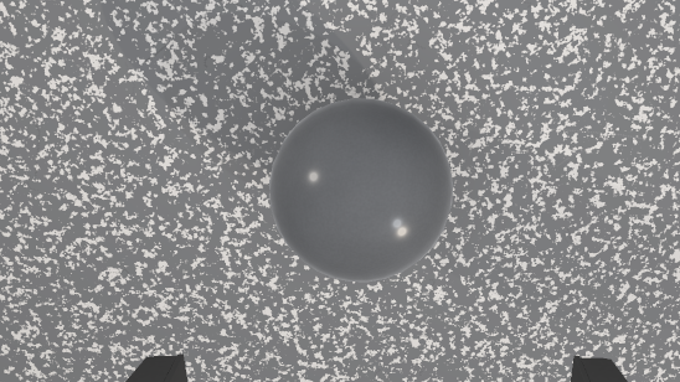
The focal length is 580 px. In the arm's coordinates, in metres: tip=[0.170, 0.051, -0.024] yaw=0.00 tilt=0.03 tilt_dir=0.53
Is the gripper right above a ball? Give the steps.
Ball: pixel (361, 190)
Where the gripper would land: (379, 219)
Offset right in the picture ≈ -0.005 m
Offset up in the picture ≈ 0.008 m
Picture right, in the arm's axes = (cos(yaw), sin(yaw)) = (cos(0.00), sin(0.00)) = (1.000, 0.000)
Picture up, in the arm's axes = (-sin(yaw), cos(yaw)) = (0.000, 1.000)
Move = offset right * picture right + offset up * picture up = -0.005 * (1.000, 0.000) + 0.008 * (0.000, 1.000) = (-0.005, 0.008) m
Goal = tip + move = (0.170, 0.051) + (-0.005, 0.008) = (0.165, 0.059) m
Distance to move = sqrt((-0.005)^2 + 0.008^2) = 0.009 m
Lined up (within 0.02 m)? 0.009 < 0.02, so yes
